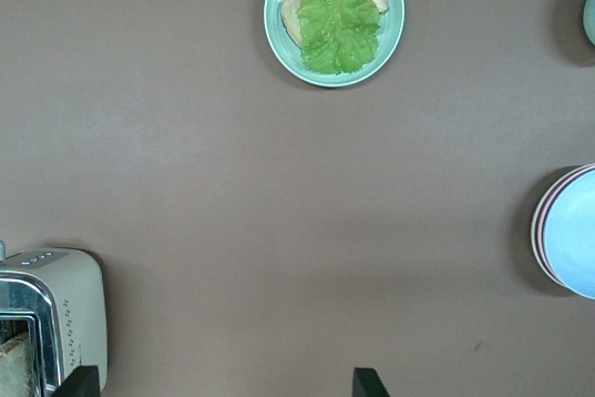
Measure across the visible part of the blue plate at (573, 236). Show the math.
Physical span ≈ 16.4 cm
Opposite edges: (573, 181), (573, 291)
Span in the image = 291 − 181 = 110 px
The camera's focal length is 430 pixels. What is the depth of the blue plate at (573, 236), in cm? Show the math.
Distance = focal length × physical span / span in the image = 430 × 16.4 / 110 = 64.1 cm
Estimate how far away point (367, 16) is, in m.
0.586
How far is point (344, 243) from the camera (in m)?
0.669
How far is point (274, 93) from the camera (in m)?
0.638
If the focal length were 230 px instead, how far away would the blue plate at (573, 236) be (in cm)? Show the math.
Distance = focal length × physical span / span in the image = 230 × 16.4 / 110 = 34.3 cm
